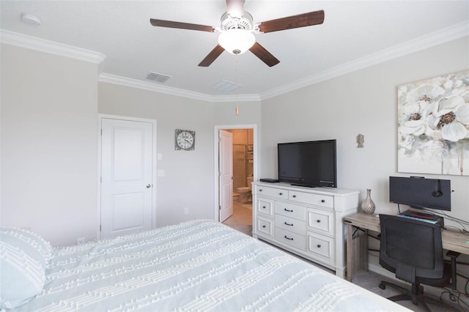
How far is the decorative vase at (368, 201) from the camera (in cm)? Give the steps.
Opposite edges: (368, 188), (368, 214)
Physical size ≈ 30.1 cm
Size in the image = 214 - 188 = 26 px
Focal length ≈ 220 px
Depth = focal length × physical size / size in the image = 220 × 30.1 / 26 = 254.7 cm
